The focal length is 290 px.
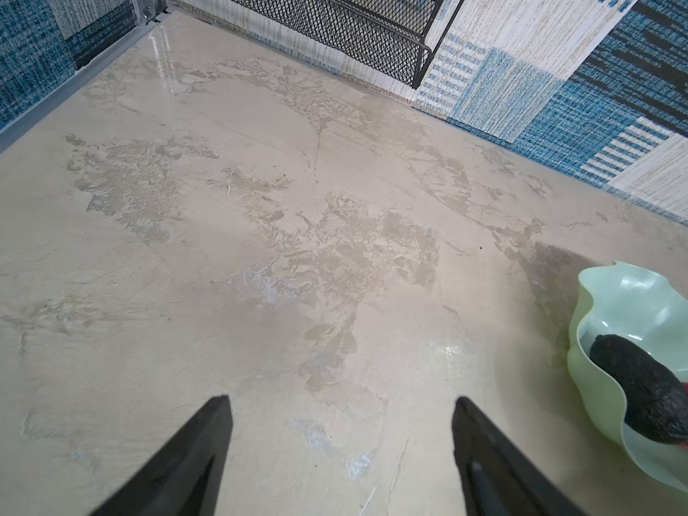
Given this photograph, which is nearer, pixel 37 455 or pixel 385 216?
pixel 37 455

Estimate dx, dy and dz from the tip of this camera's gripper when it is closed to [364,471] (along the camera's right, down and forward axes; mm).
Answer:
(17, 101, 126)

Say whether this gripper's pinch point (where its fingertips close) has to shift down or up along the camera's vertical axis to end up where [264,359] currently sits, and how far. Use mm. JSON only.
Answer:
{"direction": "down", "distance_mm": 28}

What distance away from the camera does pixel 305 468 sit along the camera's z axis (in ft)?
0.693

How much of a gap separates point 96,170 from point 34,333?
0.476 ft

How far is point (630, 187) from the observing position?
22.07 inches

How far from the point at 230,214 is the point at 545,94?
0.515 m

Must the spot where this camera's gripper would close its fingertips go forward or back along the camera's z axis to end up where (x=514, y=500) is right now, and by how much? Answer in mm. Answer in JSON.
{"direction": "back", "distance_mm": 29}

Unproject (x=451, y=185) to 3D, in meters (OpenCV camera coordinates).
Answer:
(0.153, -0.098, 0.412)

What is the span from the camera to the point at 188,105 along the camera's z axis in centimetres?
33.7

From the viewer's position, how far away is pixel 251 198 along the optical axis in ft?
0.993

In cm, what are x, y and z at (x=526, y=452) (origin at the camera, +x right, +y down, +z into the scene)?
(16.2, 16.1, 26.4)

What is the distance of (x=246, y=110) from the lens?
361mm

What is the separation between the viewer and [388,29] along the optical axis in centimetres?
39.3

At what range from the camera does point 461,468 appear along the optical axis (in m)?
0.092

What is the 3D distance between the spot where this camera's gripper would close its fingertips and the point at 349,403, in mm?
157

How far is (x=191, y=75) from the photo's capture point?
0.362 metres

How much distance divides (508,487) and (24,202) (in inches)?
14.15

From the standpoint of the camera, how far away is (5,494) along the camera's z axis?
16.4cm

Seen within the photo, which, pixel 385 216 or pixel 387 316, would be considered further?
pixel 385 216

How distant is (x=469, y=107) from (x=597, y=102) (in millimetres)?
193

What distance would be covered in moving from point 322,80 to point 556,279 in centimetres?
42.5

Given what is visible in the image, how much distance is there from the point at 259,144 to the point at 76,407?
10.89 inches

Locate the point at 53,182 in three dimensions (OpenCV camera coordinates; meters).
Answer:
(-0.257, -0.063, 0.250)

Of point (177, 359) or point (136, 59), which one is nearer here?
point (177, 359)

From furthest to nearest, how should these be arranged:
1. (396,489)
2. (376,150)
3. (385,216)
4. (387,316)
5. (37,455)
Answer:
(376,150)
(385,216)
(387,316)
(396,489)
(37,455)

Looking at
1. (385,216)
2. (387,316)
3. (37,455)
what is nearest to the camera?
(37,455)
